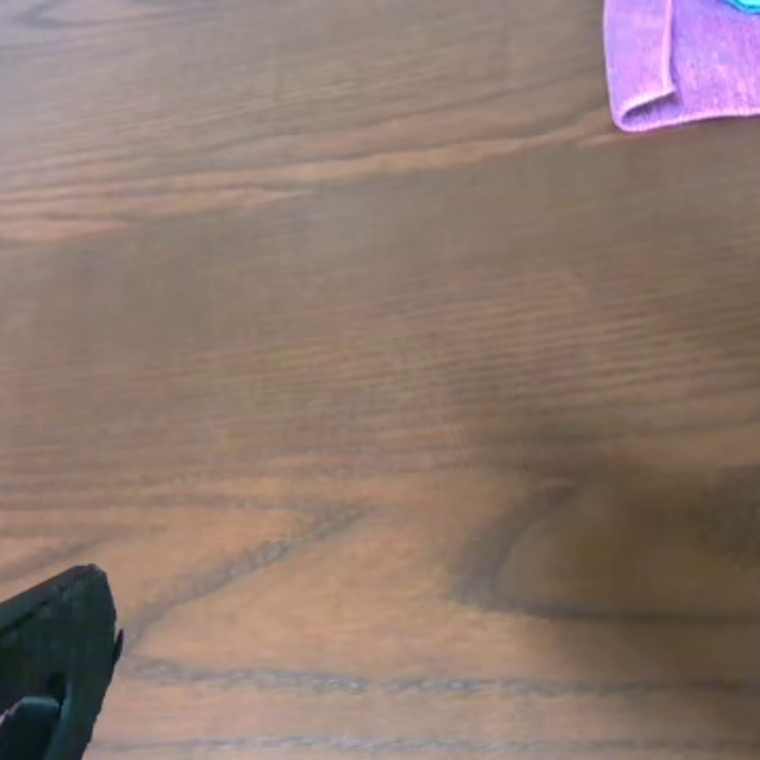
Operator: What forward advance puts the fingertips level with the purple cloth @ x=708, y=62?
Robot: About 31.4 centimetres along the axis.
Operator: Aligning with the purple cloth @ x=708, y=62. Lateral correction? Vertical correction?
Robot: Go 13.5 centimetres right and 7.3 centimetres up.
